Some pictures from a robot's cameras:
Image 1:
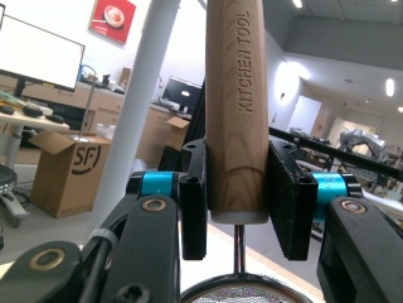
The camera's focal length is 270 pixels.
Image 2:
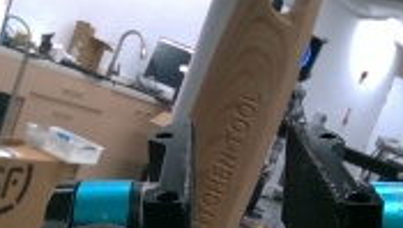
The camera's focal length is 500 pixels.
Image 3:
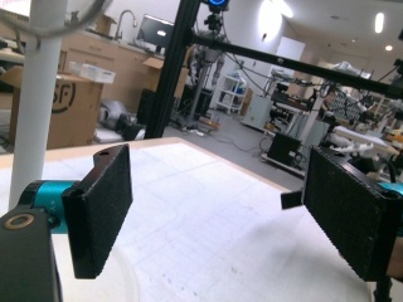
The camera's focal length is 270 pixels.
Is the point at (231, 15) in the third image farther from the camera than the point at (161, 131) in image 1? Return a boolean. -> True
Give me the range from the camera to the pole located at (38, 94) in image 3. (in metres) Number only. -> 0.17
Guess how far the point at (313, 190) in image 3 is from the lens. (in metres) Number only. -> 0.11
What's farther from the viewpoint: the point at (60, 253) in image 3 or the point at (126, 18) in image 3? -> point at (126, 18) in image 3
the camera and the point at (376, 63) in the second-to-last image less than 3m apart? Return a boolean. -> False
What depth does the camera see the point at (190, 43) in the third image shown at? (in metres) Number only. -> 1.43
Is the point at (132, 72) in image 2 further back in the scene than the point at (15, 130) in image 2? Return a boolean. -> True
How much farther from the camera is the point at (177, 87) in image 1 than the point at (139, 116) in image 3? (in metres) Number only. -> 0.62
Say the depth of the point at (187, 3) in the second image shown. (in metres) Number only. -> 4.21
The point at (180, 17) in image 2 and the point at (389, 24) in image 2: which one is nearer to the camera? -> point at (180, 17) in image 2
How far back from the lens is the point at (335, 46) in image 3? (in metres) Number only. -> 5.24
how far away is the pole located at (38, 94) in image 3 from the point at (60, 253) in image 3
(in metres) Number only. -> 0.18
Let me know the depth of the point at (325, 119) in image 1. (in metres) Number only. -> 5.36
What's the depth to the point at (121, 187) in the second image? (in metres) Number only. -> 0.08
